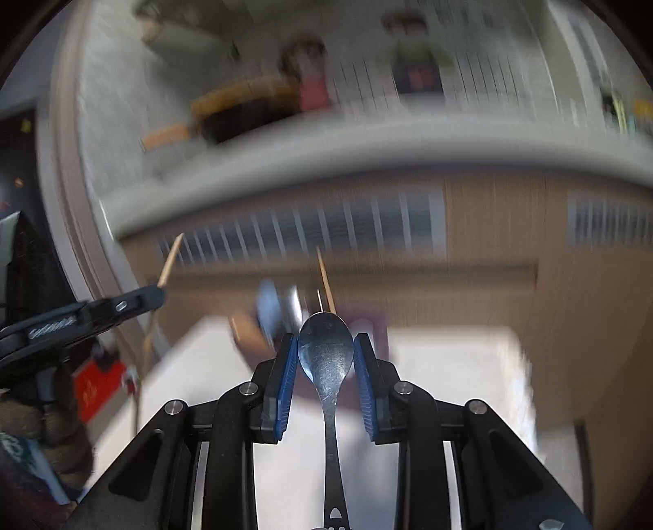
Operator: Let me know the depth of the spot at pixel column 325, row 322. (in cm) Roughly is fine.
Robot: 12 cm
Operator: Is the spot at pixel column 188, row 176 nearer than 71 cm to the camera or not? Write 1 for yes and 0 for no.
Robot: 1
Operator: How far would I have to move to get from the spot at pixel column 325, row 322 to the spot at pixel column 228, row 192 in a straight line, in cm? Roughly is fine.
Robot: 33 cm
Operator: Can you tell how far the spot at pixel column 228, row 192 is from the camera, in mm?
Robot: 369 mm
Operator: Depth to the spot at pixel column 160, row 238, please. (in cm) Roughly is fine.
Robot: 48 cm
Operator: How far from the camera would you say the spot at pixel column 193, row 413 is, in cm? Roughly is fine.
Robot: 7 cm
